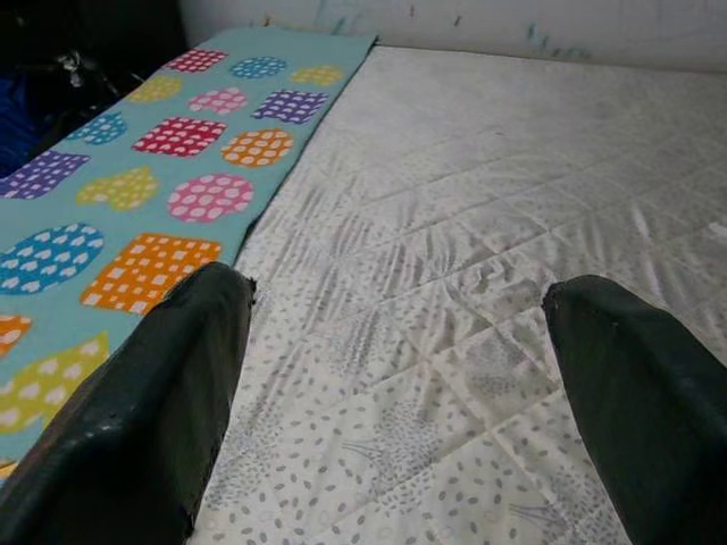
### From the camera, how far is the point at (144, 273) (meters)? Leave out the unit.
0.601

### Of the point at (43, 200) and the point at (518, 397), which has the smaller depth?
point at (518, 397)

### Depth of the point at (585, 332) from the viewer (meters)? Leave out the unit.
0.087

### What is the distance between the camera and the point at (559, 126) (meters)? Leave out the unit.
0.902

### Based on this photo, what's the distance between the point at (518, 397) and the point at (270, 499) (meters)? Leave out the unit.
0.254

